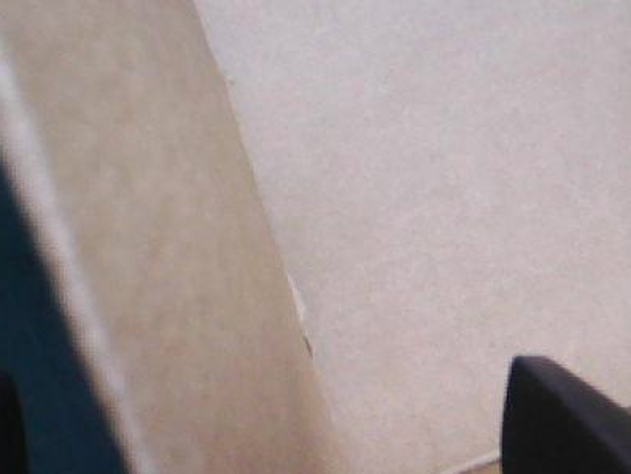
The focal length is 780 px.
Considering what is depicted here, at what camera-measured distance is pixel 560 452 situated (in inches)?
4.05

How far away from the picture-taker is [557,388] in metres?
0.11

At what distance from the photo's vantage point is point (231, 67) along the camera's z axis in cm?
16.6

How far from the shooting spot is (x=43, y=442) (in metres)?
0.18

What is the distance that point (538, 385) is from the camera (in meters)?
0.11

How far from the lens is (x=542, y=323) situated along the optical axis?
0.680 feet

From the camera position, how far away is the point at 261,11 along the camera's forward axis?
0.16 metres

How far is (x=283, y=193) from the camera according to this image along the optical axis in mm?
177

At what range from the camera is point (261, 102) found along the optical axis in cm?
17.0
